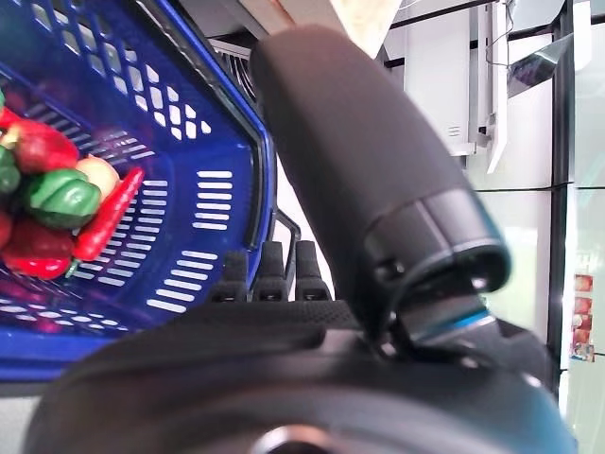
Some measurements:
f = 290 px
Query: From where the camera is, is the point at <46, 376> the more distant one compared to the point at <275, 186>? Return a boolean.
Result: False
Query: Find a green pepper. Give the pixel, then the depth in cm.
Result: <57, 194>, 36.3 centimetres
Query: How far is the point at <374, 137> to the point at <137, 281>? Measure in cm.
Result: Around 40.4 centimetres.
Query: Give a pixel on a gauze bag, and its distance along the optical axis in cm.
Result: No gauze bag visible.
